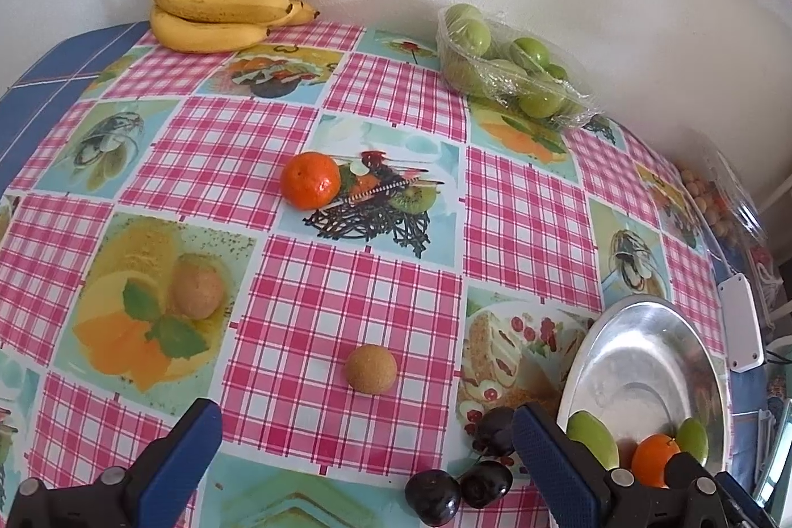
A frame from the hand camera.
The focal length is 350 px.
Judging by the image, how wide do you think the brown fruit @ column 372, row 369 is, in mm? 26 millimetres.
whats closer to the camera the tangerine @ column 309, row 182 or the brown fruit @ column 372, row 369 The brown fruit.
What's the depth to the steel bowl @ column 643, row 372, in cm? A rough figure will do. 21 centimetres.
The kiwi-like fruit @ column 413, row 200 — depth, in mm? 234 millimetres.
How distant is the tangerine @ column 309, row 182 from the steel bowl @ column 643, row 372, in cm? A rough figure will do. 29 centimetres.
